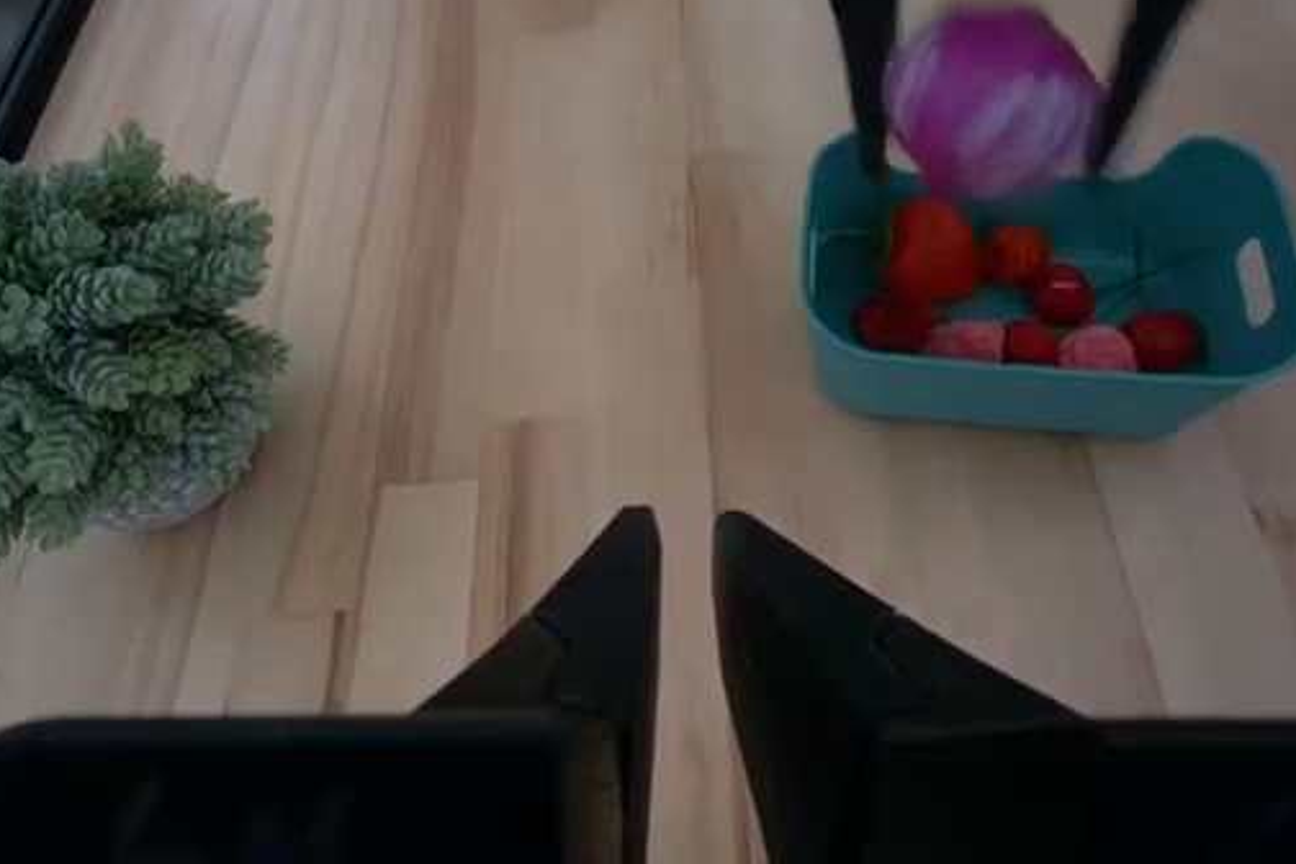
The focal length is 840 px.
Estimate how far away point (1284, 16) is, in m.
0.393
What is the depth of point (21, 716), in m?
0.311
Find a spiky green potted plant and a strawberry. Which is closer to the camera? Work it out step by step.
Spiky green potted plant: at (63, 374), depth ≈ 25.0 cm
Strawberry: at (929, 273), depth ≈ 32.0 cm
Compare the depths: 25.0 < 32.0
Closer: spiky green potted plant
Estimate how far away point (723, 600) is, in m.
0.099
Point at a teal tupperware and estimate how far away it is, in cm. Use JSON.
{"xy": [1158, 230], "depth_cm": 31.3}
